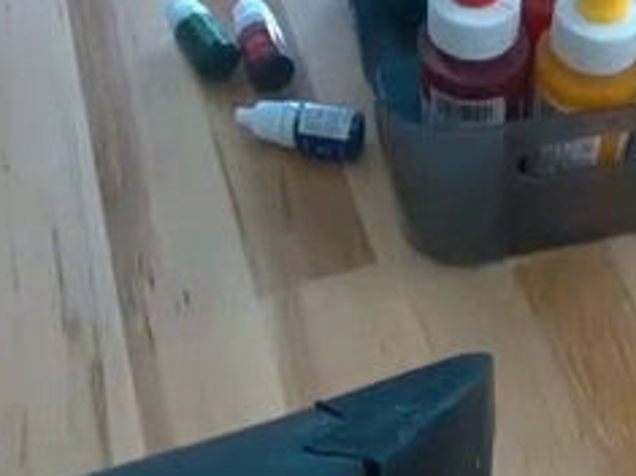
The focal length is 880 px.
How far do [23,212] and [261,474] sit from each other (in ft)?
1.007

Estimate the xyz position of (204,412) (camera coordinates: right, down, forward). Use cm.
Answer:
(-3.4, 5.6, 29.8)

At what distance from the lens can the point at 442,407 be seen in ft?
0.281

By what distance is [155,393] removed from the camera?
30.4 centimetres

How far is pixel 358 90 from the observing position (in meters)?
0.372

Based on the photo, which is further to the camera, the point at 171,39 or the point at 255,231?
the point at 171,39

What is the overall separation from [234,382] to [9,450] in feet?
0.224

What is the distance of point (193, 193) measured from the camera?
1.149 ft

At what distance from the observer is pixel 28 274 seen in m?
0.337

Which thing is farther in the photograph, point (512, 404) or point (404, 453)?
point (512, 404)

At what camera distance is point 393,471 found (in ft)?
0.219

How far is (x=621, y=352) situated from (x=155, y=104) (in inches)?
8.30

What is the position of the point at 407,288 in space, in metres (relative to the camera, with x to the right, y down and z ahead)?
(0.032, 0.018, 0.315)

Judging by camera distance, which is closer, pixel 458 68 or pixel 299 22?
pixel 458 68

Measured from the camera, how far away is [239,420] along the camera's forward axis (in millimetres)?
294

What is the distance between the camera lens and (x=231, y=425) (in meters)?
0.293

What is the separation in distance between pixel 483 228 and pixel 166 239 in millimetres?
117

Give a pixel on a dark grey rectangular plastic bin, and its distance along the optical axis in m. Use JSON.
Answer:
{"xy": [566, 187], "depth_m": 0.274}
